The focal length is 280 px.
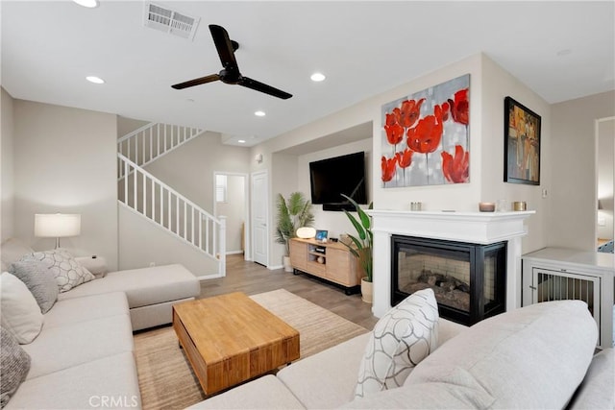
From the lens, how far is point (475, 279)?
7.80 feet

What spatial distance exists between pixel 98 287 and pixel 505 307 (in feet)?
13.4

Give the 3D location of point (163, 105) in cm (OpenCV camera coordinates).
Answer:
(-189, -132, 364)

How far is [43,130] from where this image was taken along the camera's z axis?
3551 millimetres

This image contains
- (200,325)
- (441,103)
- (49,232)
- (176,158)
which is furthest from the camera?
(176,158)

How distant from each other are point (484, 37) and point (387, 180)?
150 centimetres

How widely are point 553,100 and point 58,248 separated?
20.8 feet

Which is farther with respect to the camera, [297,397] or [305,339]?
[305,339]

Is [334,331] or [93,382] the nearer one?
[93,382]

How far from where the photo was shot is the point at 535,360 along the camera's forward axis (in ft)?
2.29

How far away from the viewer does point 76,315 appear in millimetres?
2135

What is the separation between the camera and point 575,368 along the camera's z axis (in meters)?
0.76

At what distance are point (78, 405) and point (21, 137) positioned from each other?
3795mm

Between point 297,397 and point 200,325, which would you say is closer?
point 297,397

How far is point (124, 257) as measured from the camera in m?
4.06

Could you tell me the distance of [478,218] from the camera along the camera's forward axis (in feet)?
7.43

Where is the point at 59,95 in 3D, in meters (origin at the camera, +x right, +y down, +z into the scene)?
(-2.98, -1.31, 3.31)

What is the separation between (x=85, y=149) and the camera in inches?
149

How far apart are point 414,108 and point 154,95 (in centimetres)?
300

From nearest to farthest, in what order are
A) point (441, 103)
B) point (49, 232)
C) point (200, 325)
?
point (200, 325), point (441, 103), point (49, 232)

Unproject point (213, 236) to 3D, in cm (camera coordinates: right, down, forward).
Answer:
(-168, 57, 493)

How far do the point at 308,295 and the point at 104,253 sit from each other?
293 cm

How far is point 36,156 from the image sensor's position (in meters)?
3.51
